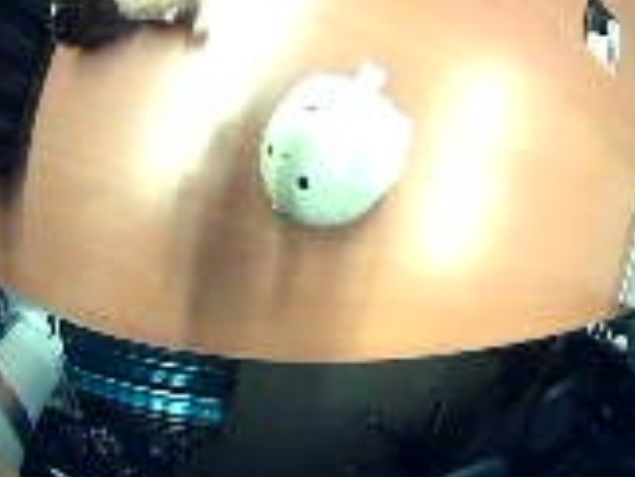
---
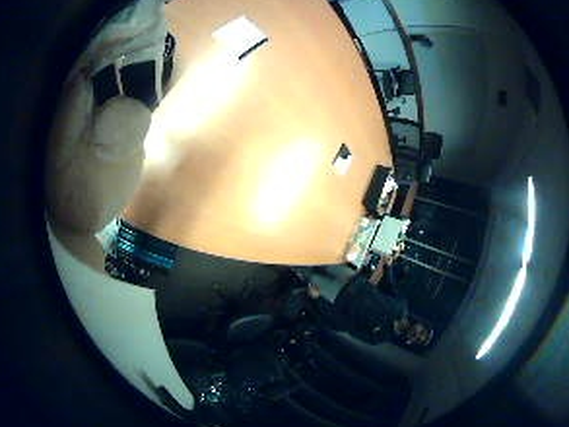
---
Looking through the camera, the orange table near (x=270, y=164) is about 538 mm away.
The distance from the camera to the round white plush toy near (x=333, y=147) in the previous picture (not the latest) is 201 mm.
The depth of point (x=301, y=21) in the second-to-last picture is 275 mm.
